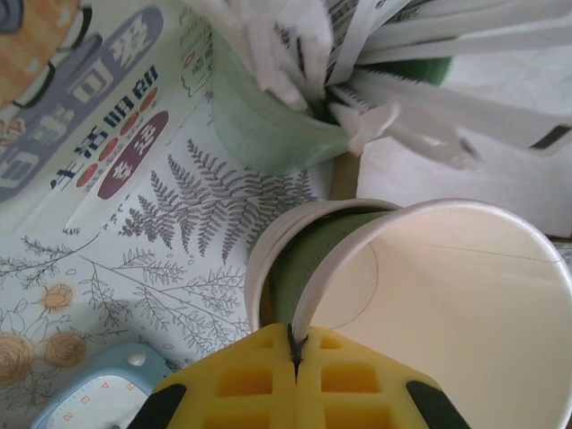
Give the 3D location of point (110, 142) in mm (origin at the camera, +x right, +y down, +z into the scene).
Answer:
(-88, -36, 176)

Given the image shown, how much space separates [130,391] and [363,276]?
18.3cm

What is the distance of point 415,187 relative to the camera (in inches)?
10.45

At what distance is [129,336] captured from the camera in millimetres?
271

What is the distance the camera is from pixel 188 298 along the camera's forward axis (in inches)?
10.98

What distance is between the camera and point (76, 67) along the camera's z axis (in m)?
0.111

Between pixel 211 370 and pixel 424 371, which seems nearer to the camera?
pixel 211 370

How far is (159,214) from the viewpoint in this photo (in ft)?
0.899

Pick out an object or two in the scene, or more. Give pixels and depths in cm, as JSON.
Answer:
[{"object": "top paper cup", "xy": [448, 297], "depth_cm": 13.9}]

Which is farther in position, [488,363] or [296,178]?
[296,178]

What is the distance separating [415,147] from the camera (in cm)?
10.6

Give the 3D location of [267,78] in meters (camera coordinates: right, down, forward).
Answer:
(-0.004, -0.032, 0.083)

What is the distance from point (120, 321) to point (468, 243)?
0.253 m

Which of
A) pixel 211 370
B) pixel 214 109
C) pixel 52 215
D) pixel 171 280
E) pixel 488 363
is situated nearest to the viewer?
pixel 211 370

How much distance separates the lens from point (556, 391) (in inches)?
3.94

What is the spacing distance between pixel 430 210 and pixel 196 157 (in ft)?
0.743

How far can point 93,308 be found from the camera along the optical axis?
26.5 centimetres

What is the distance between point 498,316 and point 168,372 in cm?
22.5
